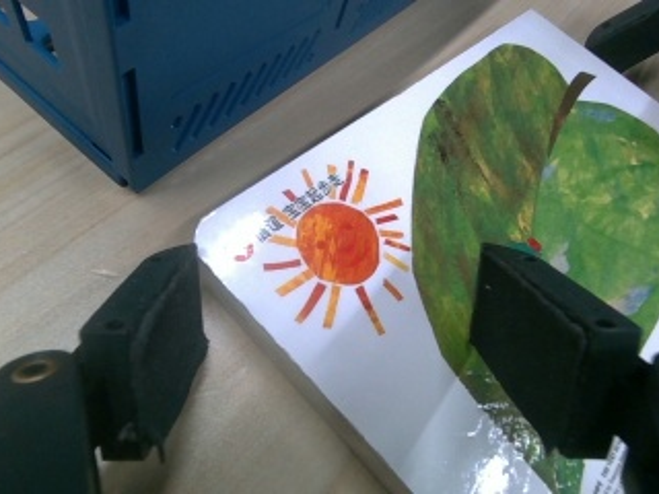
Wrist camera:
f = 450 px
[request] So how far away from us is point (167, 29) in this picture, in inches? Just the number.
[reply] 3.3
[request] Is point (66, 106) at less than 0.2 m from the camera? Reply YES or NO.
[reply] YES
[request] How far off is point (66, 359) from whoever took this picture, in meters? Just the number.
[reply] 0.060
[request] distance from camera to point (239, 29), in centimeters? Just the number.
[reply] 10.5
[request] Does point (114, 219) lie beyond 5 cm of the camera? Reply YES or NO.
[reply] YES
